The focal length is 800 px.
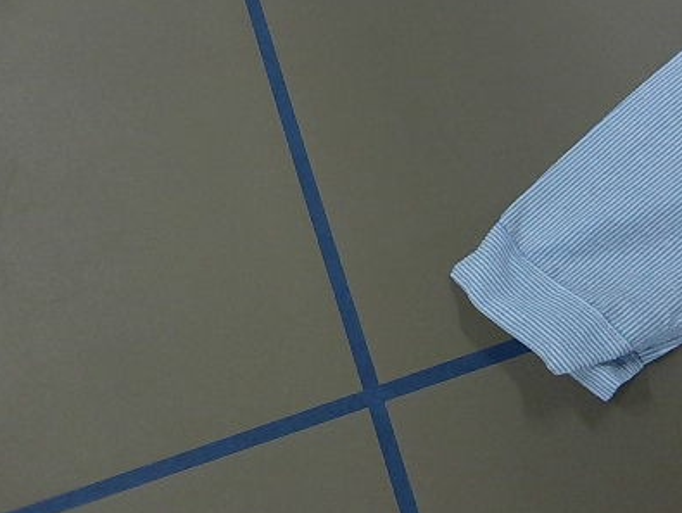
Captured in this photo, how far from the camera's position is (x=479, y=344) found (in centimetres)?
46.7

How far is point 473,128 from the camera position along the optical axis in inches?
19.49

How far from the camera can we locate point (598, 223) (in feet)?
1.51

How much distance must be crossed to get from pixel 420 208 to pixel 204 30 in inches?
7.86

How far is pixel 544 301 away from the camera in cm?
45.2

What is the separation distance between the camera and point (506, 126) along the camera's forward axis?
1.610 ft

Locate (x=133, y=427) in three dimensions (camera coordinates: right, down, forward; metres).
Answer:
(-0.124, 0.103, 0.499)

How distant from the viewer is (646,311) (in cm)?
43.5

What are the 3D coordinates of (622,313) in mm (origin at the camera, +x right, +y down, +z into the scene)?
(155, 31, 438)

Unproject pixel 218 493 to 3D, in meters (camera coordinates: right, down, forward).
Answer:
(-0.071, 0.137, 0.480)

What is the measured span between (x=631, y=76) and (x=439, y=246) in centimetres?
15.8

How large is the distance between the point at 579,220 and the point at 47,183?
1.142 ft

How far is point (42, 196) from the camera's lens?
547mm

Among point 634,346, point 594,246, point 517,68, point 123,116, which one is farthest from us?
point 123,116

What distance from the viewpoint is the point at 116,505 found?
1.611 ft

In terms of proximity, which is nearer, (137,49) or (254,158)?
(254,158)

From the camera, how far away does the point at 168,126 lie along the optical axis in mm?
539

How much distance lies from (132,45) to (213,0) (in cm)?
6.5

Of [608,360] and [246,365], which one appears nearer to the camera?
[608,360]

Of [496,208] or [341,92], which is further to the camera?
[341,92]

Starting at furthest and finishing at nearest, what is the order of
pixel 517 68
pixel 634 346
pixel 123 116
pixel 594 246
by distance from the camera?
pixel 123 116, pixel 517 68, pixel 594 246, pixel 634 346

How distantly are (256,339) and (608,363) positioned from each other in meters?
0.21

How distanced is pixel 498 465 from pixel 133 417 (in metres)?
0.22
